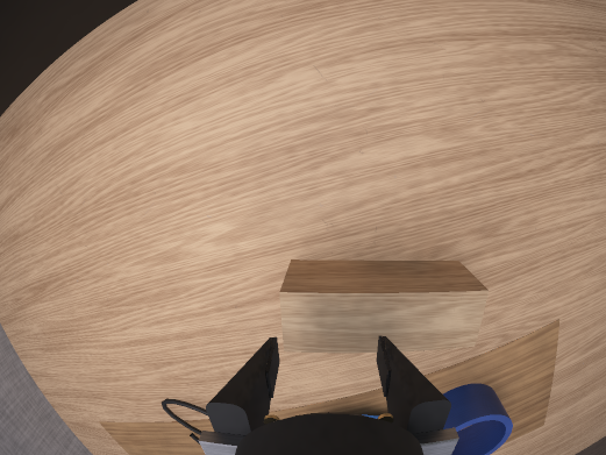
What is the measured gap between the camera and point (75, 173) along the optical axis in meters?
0.239

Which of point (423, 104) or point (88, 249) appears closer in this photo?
point (423, 104)

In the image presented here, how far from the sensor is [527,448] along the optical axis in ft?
0.942

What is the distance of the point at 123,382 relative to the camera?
0.301 metres

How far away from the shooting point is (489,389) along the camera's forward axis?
250mm

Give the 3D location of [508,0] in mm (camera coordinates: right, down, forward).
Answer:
(165, -195, 167)

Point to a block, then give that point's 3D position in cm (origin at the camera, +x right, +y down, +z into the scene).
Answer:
(379,305), at (4.7, 4.8, 18.1)

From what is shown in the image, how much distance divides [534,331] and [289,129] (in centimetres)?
30.1

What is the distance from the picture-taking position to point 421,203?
0.219 meters

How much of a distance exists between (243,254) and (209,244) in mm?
29

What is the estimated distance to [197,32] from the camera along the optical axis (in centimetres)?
20.0

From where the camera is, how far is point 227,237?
240 millimetres

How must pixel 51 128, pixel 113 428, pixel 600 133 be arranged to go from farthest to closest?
pixel 113 428 > pixel 51 128 > pixel 600 133

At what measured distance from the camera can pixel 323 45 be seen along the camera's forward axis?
197 mm

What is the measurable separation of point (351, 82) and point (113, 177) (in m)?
0.213

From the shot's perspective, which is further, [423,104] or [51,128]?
[51,128]

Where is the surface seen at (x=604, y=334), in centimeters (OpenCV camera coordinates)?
(37.0, 12.8, 23.1)

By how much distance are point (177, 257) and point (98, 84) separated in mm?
177
